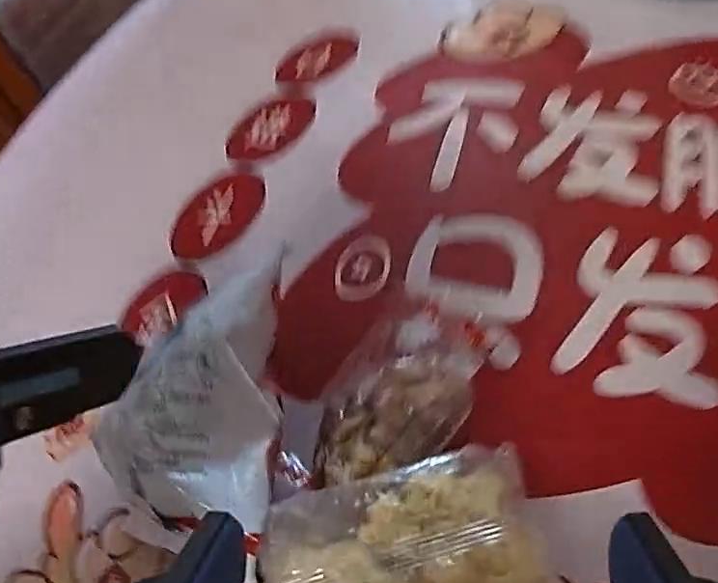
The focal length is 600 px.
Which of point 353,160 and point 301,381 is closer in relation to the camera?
point 301,381

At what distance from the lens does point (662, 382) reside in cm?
19.2

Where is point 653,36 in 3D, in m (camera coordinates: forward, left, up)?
(0.300, -0.170, 0.160)

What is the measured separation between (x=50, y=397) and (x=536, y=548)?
133 mm

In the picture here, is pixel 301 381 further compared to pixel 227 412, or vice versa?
pixel 301 381

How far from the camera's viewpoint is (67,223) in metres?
0.356

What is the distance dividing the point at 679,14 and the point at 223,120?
298mm

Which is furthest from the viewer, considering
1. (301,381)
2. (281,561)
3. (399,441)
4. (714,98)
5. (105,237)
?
(105,237)

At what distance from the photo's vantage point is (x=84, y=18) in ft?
3.999

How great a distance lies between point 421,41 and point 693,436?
281 millimetres

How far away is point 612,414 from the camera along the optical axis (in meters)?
0.192

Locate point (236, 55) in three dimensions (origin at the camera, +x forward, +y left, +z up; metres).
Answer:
(0.405, 0.092, 0.174)

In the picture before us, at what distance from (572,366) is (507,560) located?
0.285 feet

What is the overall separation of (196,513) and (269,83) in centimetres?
28.3

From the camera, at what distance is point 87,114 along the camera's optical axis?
0.435m

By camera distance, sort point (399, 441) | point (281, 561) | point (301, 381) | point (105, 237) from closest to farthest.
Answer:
1. point (281, 561)
2. point (399, 441)
3. point (301, 381)
4. point (105, 237)

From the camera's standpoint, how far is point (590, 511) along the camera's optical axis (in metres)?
0.176

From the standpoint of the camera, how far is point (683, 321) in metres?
0.202

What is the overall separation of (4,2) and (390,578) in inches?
53.43

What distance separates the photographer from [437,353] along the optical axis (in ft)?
0.670

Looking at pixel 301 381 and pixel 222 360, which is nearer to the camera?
pixel 222 360

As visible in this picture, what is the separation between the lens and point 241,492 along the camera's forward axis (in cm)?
17.5

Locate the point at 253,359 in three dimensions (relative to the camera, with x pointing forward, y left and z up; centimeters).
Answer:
(19.2, 3.5, -2.2)
